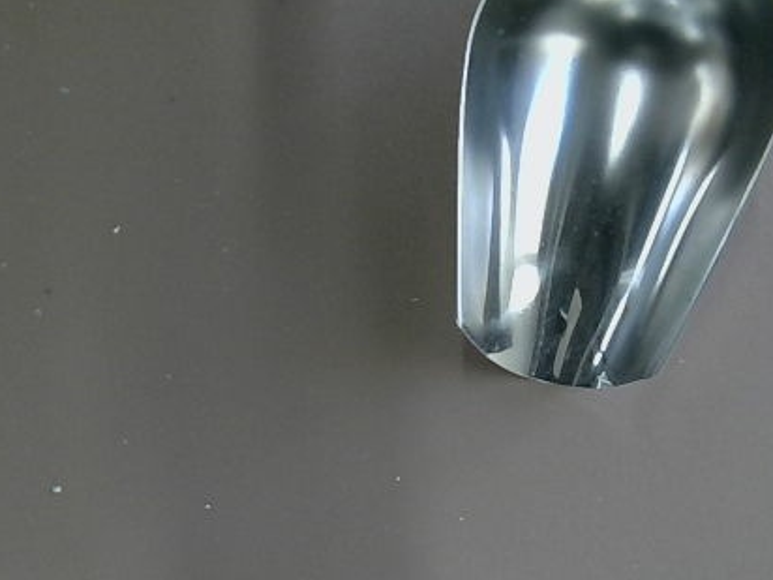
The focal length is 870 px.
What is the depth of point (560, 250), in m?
0.28
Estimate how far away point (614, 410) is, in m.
0.30
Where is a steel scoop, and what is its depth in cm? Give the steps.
Position in the image: (629, 72)
Endpoints: (460, 163), (756, 172)
Apparent size = sqrt((756 - 460)**2 + (172 - 163)**2) = 296 px
Physical size ~ 9.2 cm
Distance from the camera = focal length * physical size / apparent size = 870 * 9.2 / 296 = 27.0 cm
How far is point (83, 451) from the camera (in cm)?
31.3
